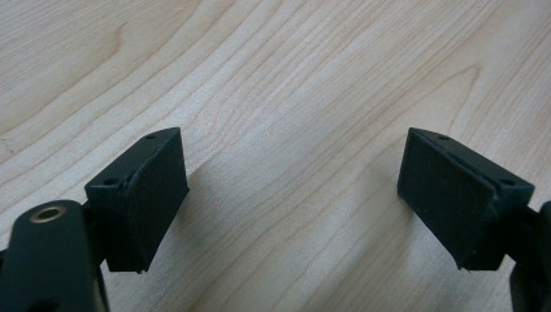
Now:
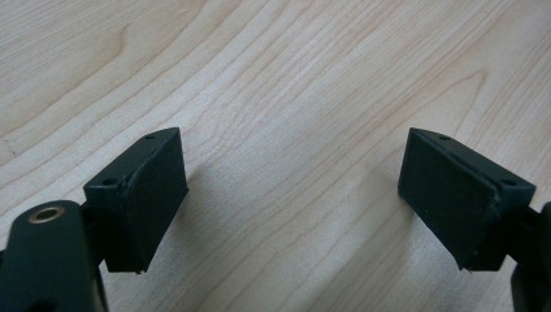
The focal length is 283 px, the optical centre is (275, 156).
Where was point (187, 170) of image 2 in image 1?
[187, 169]
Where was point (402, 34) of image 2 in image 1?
[396, 30]
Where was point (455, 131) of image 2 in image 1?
[450, 125]
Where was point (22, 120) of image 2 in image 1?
[20, 119]
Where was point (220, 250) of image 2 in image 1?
[218, 244]
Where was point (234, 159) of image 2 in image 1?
[232, 155]
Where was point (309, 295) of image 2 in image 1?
[308, 288]
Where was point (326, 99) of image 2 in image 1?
[322, 95]
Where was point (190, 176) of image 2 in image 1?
[189, 174]
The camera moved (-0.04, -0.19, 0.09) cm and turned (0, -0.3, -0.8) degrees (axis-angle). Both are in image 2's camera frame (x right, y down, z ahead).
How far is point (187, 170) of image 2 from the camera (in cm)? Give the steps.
In image 1: (187, 169)
Lens distortion: small
With the camera's turn undone = (187, 169) rotated by (0, 0.3, 0.8) degrees = (188, 168)
Shift in y = 168 − 170 = -2 px, too small to triangulate
Depth by eye ≈ 10.6 cm
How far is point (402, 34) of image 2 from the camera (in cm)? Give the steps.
In image 1: (396, 30)
Lens distortion: small
With the camera's turn undone = (396, 30) rotated by (0, 0.3, 0.8) degrees = (400, 31)
Shift in y = 31 − 34 = -3 px, too small to triangulate
Depth by eye ≈ 13.4 cm
